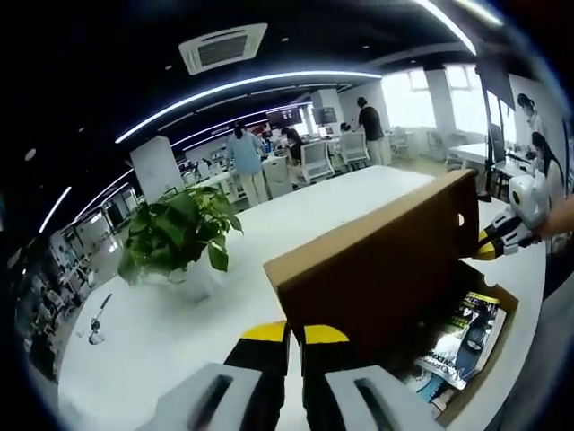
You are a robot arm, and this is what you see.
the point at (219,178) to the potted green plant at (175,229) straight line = 3.008 metres
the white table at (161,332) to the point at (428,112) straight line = 5.198 metres
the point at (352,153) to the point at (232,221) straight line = 3.051 metres
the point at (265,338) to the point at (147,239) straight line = 0.396 metres
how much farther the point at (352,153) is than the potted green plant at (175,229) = 2.659 metres
